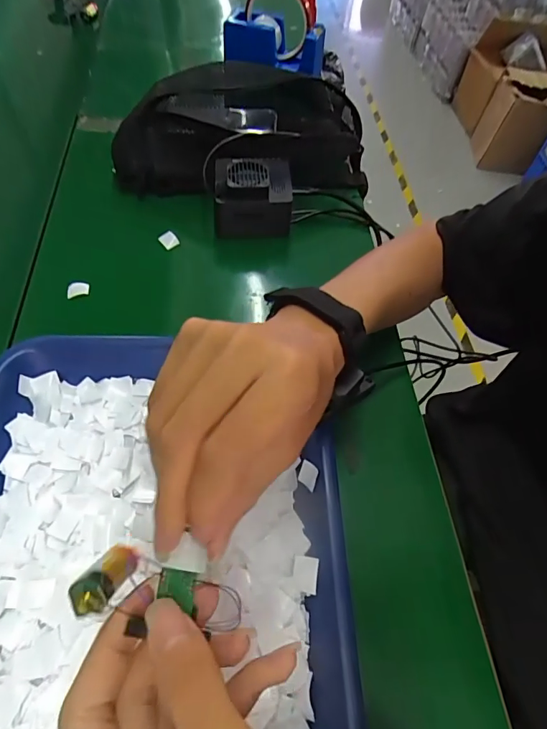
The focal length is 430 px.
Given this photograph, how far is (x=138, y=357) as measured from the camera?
1.126ft

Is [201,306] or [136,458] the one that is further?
[201,306]

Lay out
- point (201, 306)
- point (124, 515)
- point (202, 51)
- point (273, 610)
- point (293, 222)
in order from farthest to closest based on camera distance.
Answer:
point (202, 51) → point (201, 306) → point (293, 222) → point (124, 515) → point (273, 610)

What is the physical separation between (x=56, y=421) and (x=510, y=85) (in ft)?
7.282

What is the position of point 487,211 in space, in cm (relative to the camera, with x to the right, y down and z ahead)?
(16.5, -11.9, 33.9)

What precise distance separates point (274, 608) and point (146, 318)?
0.463 m

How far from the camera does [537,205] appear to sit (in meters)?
0.295

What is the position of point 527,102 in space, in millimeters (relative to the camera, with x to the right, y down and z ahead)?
(1033, -1068, 1790)

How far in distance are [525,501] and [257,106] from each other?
483mm

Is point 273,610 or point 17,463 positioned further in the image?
point 17,463

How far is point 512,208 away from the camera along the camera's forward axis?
31.8 centimetres

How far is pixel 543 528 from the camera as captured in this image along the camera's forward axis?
334 millimetres

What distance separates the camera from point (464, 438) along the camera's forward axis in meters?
0.369

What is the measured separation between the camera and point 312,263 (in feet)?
1.615

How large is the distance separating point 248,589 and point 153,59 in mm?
809

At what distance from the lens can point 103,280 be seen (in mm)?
571

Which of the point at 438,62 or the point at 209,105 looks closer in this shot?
the point at 209,105

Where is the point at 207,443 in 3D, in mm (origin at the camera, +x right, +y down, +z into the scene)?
(-25, 30, 163)

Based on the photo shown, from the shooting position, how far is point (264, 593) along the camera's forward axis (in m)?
0.262

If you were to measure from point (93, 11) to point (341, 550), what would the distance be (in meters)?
0.895

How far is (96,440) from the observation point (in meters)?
0.310

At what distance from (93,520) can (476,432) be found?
303 millimetres

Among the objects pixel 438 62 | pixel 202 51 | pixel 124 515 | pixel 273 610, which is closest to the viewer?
pixel 273 610
